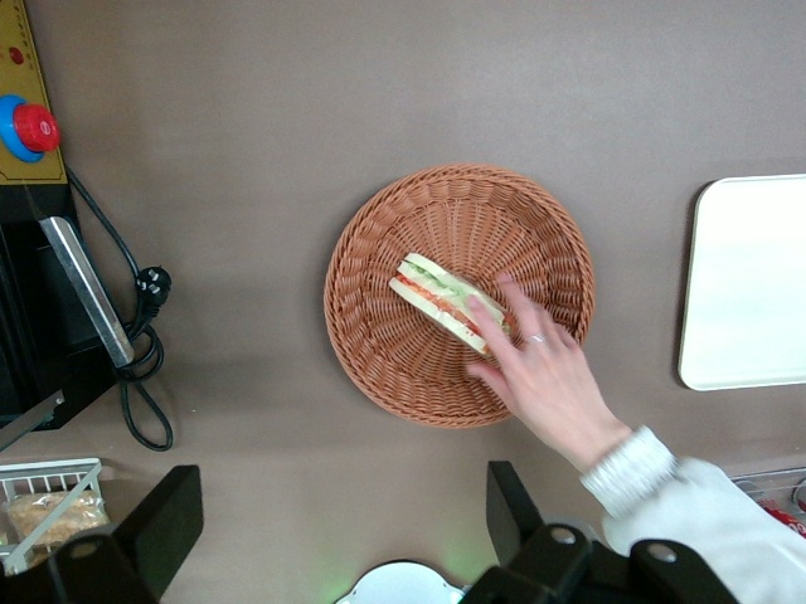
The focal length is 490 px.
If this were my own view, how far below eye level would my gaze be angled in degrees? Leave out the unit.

75

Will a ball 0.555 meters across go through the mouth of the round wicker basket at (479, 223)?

no

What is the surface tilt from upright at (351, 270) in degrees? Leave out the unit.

30

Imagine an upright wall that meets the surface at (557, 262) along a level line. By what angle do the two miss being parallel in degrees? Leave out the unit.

32

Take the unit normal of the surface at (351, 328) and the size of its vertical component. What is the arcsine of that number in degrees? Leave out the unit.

30

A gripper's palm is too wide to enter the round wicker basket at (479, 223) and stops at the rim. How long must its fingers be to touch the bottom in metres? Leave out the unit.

0.043

